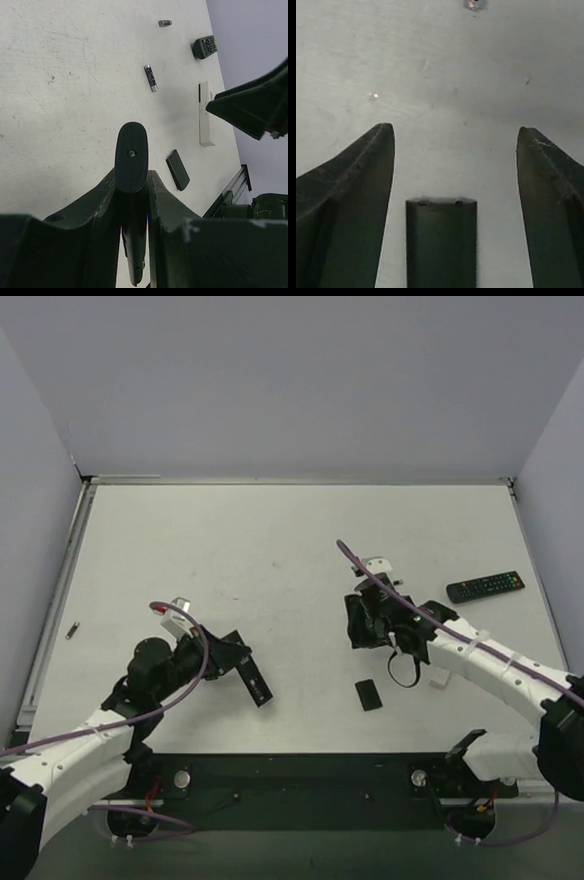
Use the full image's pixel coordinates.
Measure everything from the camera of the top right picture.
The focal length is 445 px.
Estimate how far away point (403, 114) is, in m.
0.235
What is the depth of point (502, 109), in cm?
23.2
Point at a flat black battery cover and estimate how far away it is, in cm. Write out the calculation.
Pixel: (441, 252)
Endpoints: (406, 254), (476, 254)
Size in the image = 476 - 406 = 70 px
Physical size ≈ 3.9 cm
Distance from the camera = focal length * physical size / size in the image = 445 * 3.9 / 70 = 24.8 cm
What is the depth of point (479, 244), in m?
0.249
